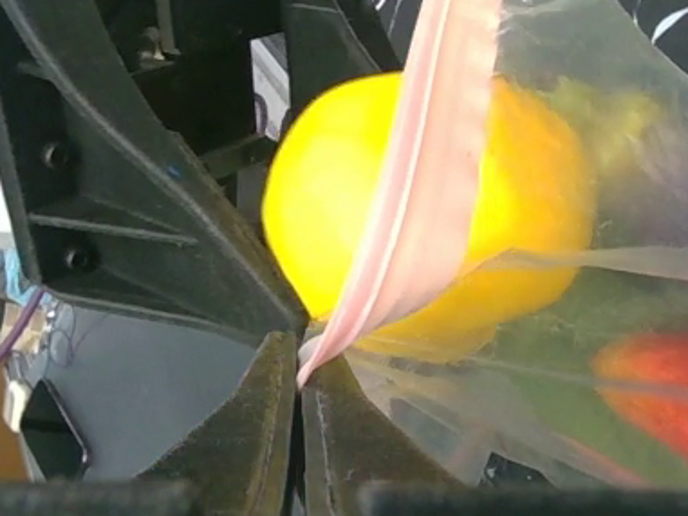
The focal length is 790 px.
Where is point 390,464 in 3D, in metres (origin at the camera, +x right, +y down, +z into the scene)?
(0.005, 0.022, 0.086)

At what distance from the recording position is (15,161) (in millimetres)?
187

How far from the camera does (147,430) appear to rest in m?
0.76

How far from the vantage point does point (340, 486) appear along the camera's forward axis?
3.09 inches

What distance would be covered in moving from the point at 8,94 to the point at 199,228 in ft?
0.18

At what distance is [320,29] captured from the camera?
0.24 m

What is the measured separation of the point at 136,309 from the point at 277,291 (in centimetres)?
5.0

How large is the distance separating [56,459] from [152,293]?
29.41 inches

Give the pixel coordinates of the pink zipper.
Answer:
[410,147]

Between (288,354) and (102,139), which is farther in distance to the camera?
(102,139)

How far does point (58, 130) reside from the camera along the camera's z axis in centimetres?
19.2

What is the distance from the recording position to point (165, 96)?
8.87 inches

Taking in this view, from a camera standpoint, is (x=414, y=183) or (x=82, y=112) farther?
(x=82, y=112)

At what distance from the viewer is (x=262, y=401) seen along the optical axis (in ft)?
0.35

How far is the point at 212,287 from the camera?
18.4 centimetres

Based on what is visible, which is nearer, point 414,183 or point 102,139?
point 414,183

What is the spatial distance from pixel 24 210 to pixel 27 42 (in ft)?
0.15

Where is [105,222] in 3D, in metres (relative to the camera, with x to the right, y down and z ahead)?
(-0.059, -0.009, 0.192)
